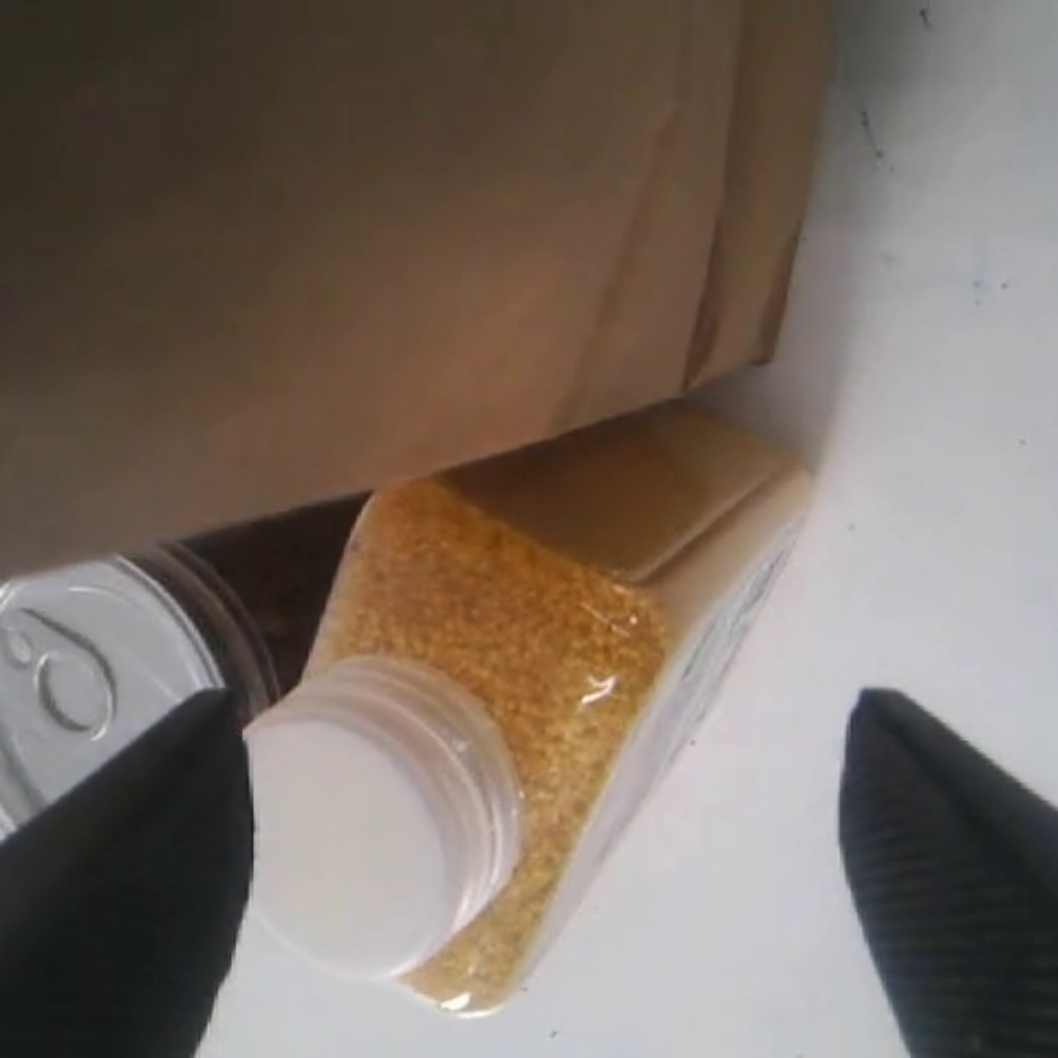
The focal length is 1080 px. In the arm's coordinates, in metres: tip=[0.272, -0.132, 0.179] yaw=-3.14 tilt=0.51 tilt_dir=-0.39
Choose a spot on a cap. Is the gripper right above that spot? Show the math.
Cap: pixel (360, 829)
Going straight down, the gripper lands at: (674, 660)
Offset right in the image ≈ -0.030 m
Offset up in the image ≈ -0.018 m
Image right, in the arm's axes = (cos(yaw), sin(yaw)) = (cos(-3.14), sin(-3.14)) = (-1.000, -0.002)
Image up, in the arm's axes = (-sin(yaw), cos(yaw)) = (0.002, -1.000)
Move = offset right × image right + offset up × image up = -0.030 × (-1.000, -0.002) + (-0.018) × (0.002, -1.000) = (0.030, 0.018) m
Target = tip + move = (0.272, -0.132) + (0.030, 0.018) = (0.302, -0.114) m
Length of the move = √(0.030² + 0.018²) = 0.035 m
Lined up (within 0.02 m)? 0.035 ≥ 0.02, so no
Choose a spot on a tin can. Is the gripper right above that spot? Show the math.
Tin can: pixel (62, 671)
Going straight down, the gripper lands at: (674, 660)
Offset right in the image ≈ -0.129 m
Offset up in the image ≈ -0.024 m
Image right, in the arm's axes = (cos(yaw), sin(yaw)) = (cos(-3.14), sin(-3.14)) = (-1.000, -0.002)
Image up, in the arm's axes = (-sin(yaw), cos(yaw)) = (0.002, -1.000)
Move = offset right × image right + offset up × image up = -0.129 × (-1.000, -0.002) + (-0.024) × (0.002, -1.000) = (0.129, 0.024) m
Target = tip + move = (0.272, -0.132) + (0.129, 0.024) = (0.401, -0.108) m
Length of the move = √(0.129² + 0.024²) = 0.131 m
Lined up (within 0.02 m)? 0.131 ≥ 0.02, so no
